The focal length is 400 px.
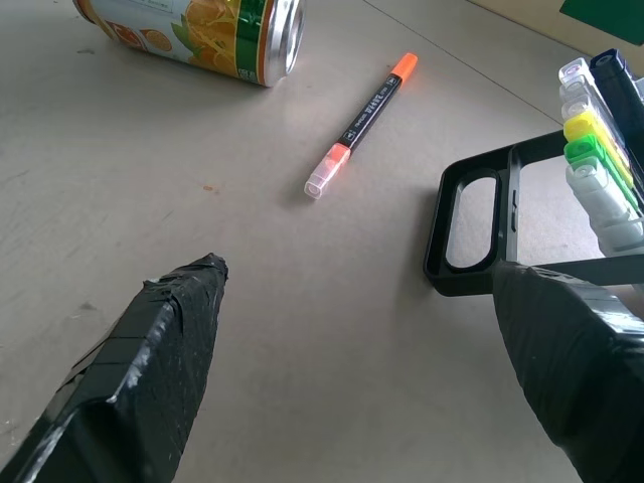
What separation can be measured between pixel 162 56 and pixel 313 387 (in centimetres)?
20.9

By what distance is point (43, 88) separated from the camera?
205 mm

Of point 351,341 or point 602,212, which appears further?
point 351,341

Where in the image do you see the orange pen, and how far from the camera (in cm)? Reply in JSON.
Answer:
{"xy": [361, 123], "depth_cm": 22.5}

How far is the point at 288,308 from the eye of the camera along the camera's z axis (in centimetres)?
16.3

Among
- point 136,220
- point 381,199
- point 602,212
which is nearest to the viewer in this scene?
point 602,212

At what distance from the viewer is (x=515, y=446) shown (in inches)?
5.78

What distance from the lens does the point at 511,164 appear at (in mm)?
179

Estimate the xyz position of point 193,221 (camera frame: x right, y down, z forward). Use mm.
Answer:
(-55, -9, 177)

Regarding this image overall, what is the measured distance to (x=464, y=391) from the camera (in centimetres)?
15.6

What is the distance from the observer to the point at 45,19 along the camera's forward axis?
0.767ft

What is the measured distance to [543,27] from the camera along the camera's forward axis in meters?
0.332

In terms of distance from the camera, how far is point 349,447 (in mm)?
138

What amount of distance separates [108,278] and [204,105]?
114 millimetres

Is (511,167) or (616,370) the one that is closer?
(616,370)

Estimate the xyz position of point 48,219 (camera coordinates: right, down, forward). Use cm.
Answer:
(-11.3, -0.9, 16.5)

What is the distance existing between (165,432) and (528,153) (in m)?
0.183

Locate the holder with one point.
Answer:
[483,226]

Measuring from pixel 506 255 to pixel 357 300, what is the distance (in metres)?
0.062
